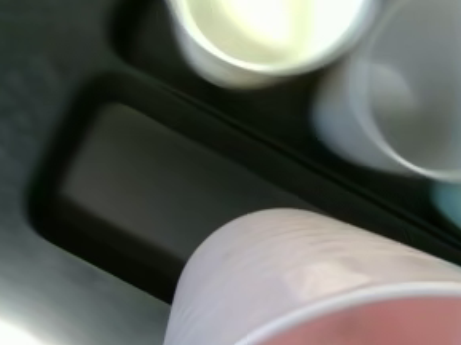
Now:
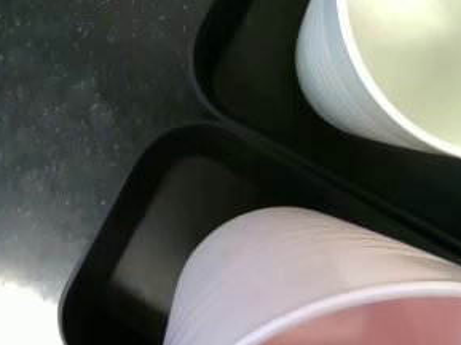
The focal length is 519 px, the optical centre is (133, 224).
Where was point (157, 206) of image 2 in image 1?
[92, 145]
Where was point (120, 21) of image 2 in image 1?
[66, 19]
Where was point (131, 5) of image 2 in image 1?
[74, 8]
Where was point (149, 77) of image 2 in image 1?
[86, 57]
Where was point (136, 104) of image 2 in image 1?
[77, 75]
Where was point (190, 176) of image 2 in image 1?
[115, 124]
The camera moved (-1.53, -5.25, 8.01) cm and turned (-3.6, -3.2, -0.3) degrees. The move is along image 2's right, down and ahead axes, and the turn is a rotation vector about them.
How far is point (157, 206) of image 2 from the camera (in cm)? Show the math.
Same point in image 1: (92, 145)
Lens distortion: small
Without the rotation = (92, 145) rotated by (3.6, 3.2, 0.3) degrees = (121, 111)
Parallax in y = 111 - 206 = -95 px
Pixels from centre = 111 - 224 = -113 px
Depth = (focal length * move down - pixels from centre * move ahead) / parallax = (519 * (-5.25) - (-113) * 8.01) / (-95) = (-2724.75 - (-905.13)) / (-95) = -1819.62 / (-95) = 19.2 cm
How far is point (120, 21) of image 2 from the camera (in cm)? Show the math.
Same point in image 1: (66, 19)
Lens distortion: small
Without the rotation = (66, 19) rotated by (3.6, 3.2, 0.3) degrees = (95, -19)
Parallax in y = -19 - 21 = -40 px
Pixels from centre = -19 - 224 = -243 px
Depth = (focal length * move down - pixels from centre * move ahead) / parallax = (519 * (-5.25) - (-243) * 8.01) / (-40) = (-2724.75 - (-1946.43)) / (-40) = -778.32 / (-40) = 19.5 cm
